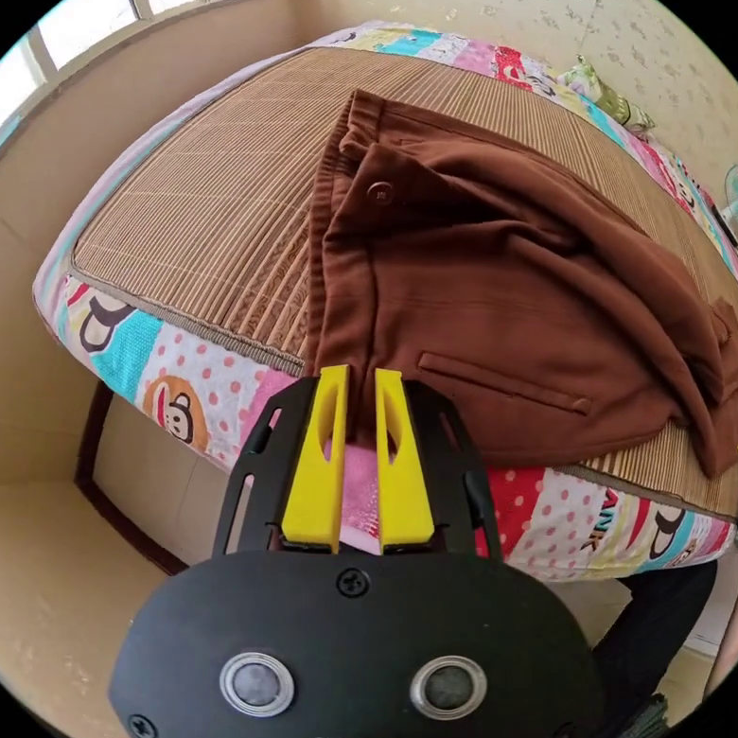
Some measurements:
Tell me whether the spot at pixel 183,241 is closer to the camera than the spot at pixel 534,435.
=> No.
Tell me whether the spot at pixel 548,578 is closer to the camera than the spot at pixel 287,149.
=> Yes.
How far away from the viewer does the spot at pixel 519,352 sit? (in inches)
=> Roughly 8 in.
